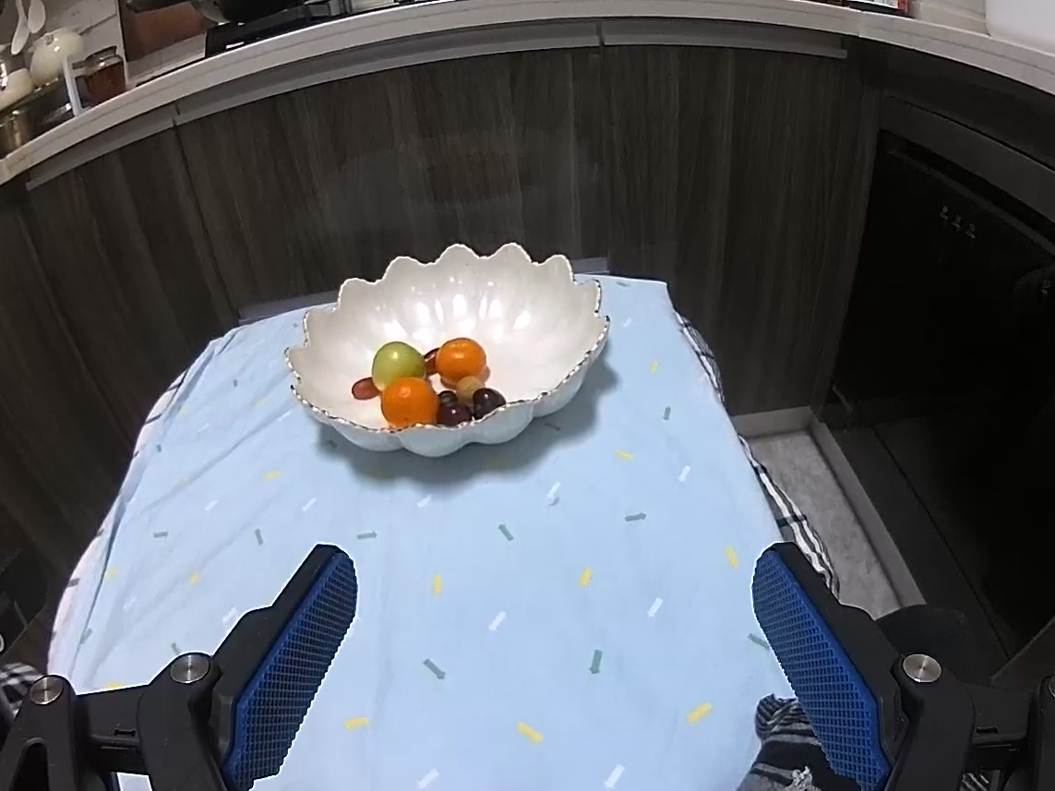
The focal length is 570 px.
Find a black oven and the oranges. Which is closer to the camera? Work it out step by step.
Black oven: pixel (1007, 423), depth ≈ 51.3 cm
Oranges: pixel (410, 401), depth ≈ 44.3 cm
Comparison: 44.3 < 51.3
Answer: oranges
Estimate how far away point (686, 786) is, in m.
0.239
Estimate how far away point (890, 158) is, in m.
0.652
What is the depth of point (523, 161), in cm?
71.6
